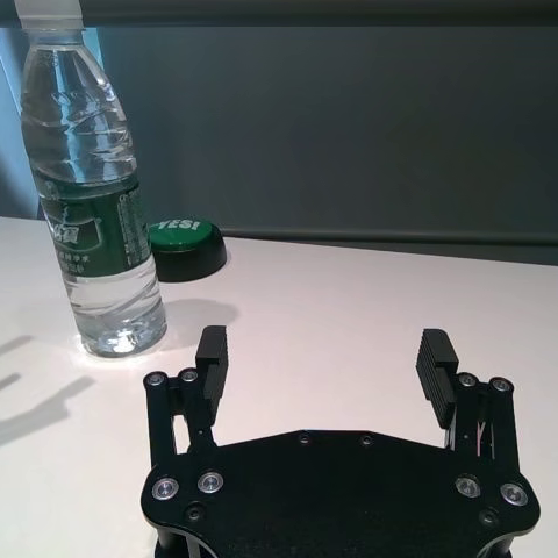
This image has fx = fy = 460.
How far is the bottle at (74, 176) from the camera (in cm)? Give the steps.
Actual size ≈ 5.7 cm
Edges: (36, 187), (135, 161)
Apparent size = √((135 − 36)² + (187 − 161)²) = 102 px
Depth = focal length × actual size ÷ apparent size = 460 × 5.7 ÷ 102 = 25.7 cm
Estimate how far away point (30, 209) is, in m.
0.740
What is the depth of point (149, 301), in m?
0.321
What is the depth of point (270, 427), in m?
0.270
